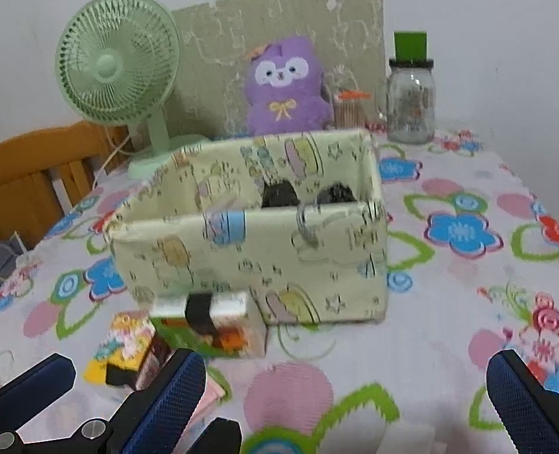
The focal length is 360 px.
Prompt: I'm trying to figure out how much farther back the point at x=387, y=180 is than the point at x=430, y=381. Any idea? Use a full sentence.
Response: The range offset of the point at x=387, y=180 beyond the point at x=430, y=381 is 245 mm.

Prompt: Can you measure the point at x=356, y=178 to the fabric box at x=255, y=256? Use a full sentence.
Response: The distance separating the point at x=356, y=178 and the fabric box at x=255, y=256 is roughly 158 mm.

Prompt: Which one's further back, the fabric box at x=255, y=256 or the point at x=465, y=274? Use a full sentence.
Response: Between the fabric box at x=255, y=256 and the point at x=465, y=274, the one lying at greater depth is the point at x=465, y=274.

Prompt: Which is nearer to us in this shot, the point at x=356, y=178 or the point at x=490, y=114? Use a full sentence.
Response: Looking at the point at x=356, y=178 and the point at x=490, y=114, what sits nearer the lens is the point at x=356, y=178.

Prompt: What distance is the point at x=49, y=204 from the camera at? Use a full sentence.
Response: The camera sees the point at x=49, y=204 at a depth of 856 mm.

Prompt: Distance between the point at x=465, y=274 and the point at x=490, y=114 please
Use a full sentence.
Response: Measured in 3D, the distance from the point at x=465, y=274 to the point at x=490, y=114 is 516 mm.

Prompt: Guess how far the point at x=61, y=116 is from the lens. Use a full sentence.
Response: The distance between the lens and the point at x=61, y=116 is 742 mm.

